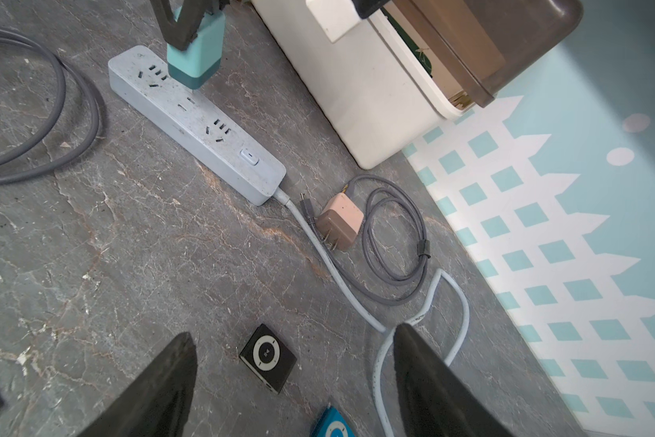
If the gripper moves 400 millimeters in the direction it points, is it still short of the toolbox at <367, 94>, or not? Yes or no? no
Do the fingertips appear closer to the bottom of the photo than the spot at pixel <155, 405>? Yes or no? No.
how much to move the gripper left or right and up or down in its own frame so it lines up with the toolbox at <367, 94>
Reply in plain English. To line the gripper up with the toolbox at <367, 94> in its own frame, it should move 90 millimeters right and 53 millimeters up.
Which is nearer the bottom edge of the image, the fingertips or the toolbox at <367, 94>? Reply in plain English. The fingertips are nearer the bottom of the image than the toolbox at <367, 94>.
